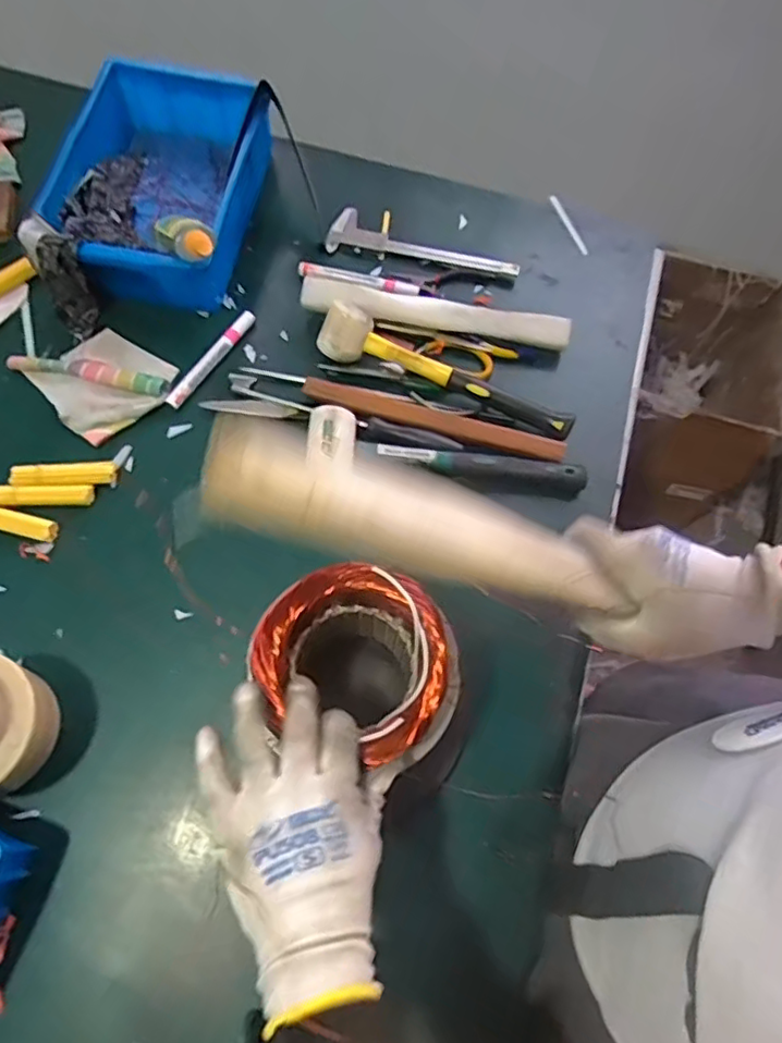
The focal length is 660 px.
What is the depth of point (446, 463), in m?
0.633
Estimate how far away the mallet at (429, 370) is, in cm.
68.6
